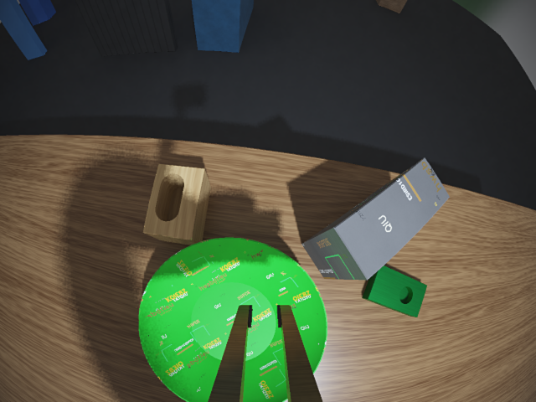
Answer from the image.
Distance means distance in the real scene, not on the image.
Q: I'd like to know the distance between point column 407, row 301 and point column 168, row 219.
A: 0.273 m
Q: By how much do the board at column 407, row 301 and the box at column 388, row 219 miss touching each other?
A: 0.023 m
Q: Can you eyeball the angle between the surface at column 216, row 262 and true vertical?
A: 45 degrees
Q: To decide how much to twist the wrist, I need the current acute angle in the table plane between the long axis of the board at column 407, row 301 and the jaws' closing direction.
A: 25 degrees
